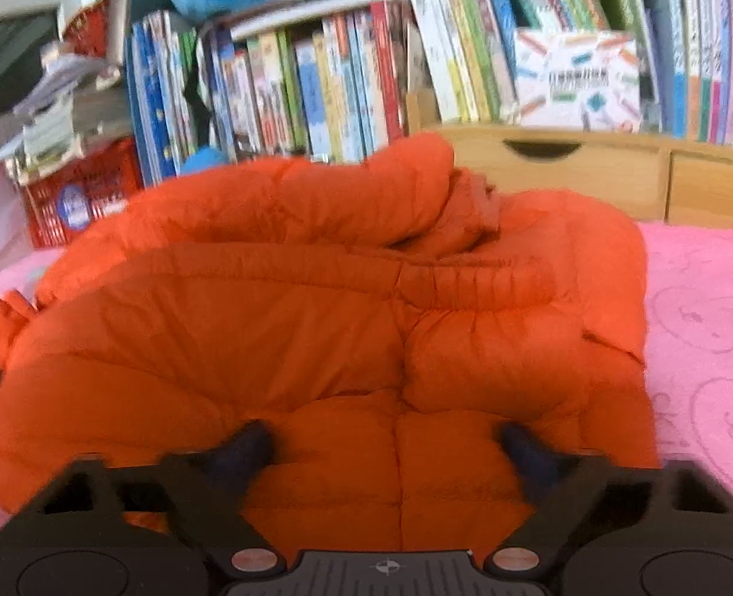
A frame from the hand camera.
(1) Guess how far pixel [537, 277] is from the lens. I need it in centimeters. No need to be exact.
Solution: 17 centimeters
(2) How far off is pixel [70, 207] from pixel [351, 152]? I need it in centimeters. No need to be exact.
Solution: 47 centimeters
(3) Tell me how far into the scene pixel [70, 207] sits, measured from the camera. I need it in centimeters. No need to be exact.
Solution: 59 centimeters
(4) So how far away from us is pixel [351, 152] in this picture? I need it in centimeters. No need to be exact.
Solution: 48 centimeters
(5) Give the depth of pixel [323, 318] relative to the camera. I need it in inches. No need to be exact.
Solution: 7 inches
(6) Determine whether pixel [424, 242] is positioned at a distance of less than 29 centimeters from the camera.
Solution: yep
